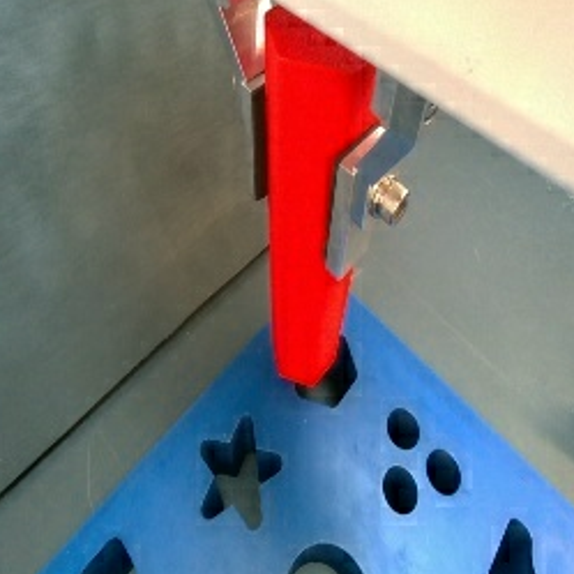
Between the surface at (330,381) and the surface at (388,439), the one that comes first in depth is the surface at (388,439).
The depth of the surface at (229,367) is 22 cm.
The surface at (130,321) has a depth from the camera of 27 cm.
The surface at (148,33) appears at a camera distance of 26 cm.
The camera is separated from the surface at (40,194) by 23 cm.
